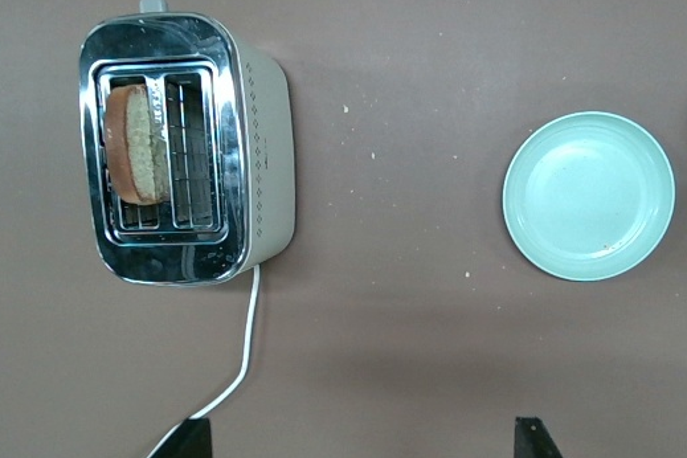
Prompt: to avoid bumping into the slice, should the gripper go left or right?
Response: Right.

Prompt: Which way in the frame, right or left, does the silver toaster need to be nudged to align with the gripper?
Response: Right.

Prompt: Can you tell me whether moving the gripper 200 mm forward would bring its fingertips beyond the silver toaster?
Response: No.

